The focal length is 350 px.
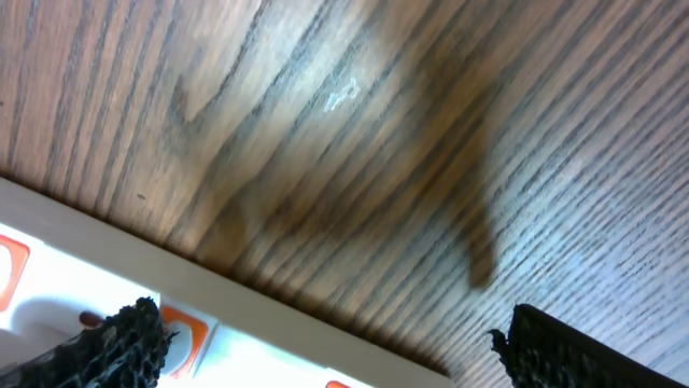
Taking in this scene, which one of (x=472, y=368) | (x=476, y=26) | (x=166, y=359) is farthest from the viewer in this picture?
(x=472, y=368)

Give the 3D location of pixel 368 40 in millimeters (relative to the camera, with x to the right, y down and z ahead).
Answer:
(7, -37, 85)

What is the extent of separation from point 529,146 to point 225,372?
4.17 inches

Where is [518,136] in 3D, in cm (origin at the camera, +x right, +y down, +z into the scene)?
(4.6, -1.5, 9.0)

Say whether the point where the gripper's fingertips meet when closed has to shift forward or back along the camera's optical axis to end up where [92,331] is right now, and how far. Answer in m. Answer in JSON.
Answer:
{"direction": "back", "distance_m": 0.024}

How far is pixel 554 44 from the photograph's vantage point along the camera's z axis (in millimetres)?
81

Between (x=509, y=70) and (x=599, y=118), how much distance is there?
2.6 centimetres

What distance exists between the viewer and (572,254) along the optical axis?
10.1cm

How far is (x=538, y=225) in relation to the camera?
0.10 metres

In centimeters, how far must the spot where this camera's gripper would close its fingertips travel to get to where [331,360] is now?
2.0

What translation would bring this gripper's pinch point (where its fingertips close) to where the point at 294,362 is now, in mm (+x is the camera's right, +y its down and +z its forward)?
(-14, 15, 7)

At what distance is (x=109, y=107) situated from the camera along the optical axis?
10.0cm

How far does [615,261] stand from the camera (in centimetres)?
10.1

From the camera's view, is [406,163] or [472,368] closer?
[406,163]

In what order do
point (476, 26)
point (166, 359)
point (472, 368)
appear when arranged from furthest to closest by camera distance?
point (472, 368)
point (166, 359)
point (476, 26)

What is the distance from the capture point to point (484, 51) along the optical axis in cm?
8.3

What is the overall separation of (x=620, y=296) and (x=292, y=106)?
113 mm

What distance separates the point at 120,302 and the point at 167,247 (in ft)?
0.07

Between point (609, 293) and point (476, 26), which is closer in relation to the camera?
point (476, 26)

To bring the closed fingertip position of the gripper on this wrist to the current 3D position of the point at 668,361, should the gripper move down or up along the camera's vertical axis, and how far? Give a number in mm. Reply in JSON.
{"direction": "down", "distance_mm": 20}

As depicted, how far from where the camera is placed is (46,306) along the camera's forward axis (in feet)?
0.32

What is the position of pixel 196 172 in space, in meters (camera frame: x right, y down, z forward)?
(-0.044, -0.006, 0.105)

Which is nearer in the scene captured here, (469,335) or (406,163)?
(406,163)

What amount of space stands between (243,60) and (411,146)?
0.05 meters

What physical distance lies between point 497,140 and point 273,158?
0.06m

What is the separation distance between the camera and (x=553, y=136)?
89 millimetres

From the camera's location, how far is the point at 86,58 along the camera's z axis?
9.5 centimetres
